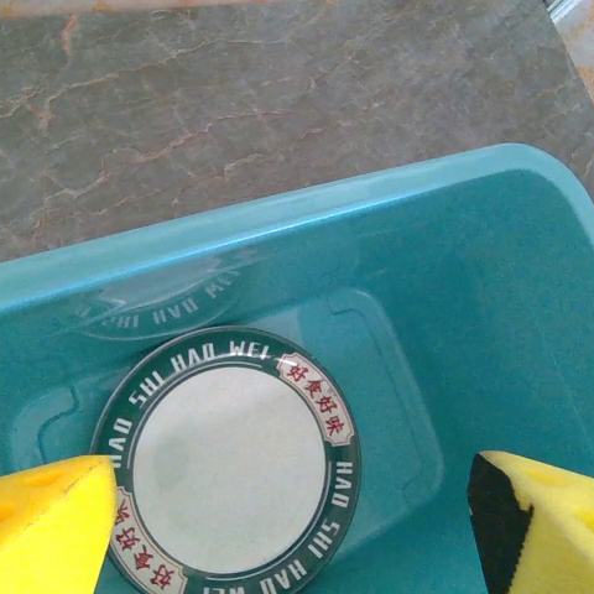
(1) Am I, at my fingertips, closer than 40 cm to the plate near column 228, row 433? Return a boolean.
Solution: True
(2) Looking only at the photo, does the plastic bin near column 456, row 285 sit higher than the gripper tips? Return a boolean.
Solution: True.
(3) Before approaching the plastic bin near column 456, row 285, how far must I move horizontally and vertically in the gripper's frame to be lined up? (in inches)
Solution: The sideways and vertical offset from the gripper's axis to the plastic bin near column 456, row 285 is 4.3 in to the right and 2.3 in down.
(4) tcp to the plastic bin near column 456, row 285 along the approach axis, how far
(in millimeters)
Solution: Close to 223 mm.
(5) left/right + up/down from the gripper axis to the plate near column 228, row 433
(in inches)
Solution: The sideways and vertical offset from the gripper's axis to the plate near column 228, row 433 is 1.6 in to the left and 6.0 in down.
